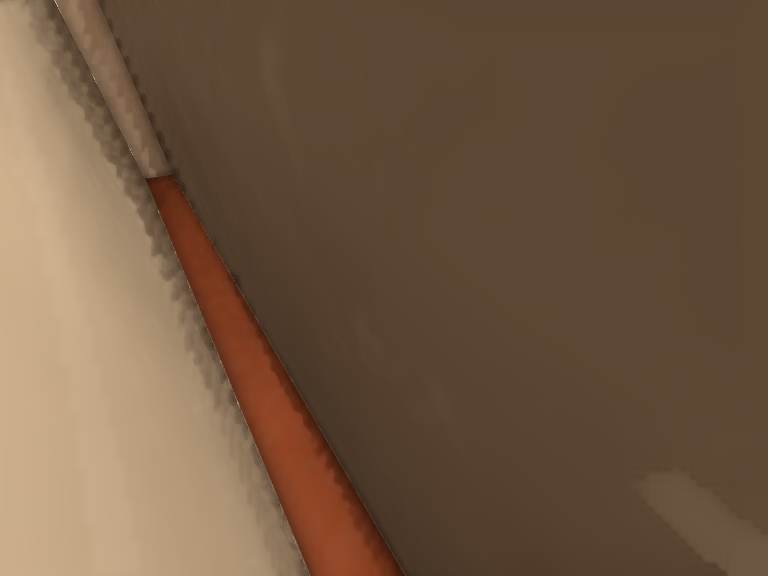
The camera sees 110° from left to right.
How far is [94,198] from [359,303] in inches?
10.11

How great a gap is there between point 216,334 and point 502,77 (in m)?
0.90

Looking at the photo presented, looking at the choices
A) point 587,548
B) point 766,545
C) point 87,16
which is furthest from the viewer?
point 87,16

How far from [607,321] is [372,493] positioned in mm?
482

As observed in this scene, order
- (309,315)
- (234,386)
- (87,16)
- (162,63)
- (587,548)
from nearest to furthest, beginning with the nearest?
1. (587,548)
2. (309,315)
3. (162,63)
4. (234,386)
5. (87,16)

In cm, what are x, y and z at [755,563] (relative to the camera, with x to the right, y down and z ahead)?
(9.3, 6.9, 6.8)

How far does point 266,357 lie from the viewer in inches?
29.30

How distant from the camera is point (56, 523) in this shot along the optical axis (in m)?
0.06

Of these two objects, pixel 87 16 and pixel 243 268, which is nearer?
pixel 243 268

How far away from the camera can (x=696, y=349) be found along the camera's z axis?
61 mm

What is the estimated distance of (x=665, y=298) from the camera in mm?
62

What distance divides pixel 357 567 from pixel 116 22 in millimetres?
1528

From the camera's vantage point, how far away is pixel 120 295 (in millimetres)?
184

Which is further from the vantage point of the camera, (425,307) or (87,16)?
(87,16)

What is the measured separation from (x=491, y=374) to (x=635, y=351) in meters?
0.05

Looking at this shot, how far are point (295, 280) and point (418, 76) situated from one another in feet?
0.84

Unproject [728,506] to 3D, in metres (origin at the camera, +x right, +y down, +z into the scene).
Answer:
(0.087, 0.055, 0.068)

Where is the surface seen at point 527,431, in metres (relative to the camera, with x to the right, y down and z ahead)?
(0.060, 0.060, 0.112)

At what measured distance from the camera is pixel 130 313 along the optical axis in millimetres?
187

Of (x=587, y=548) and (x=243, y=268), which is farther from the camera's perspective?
(x=243, y=268)

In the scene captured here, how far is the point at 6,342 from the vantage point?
0.07m

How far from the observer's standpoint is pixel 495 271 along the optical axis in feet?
0.31

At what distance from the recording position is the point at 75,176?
0.21 m
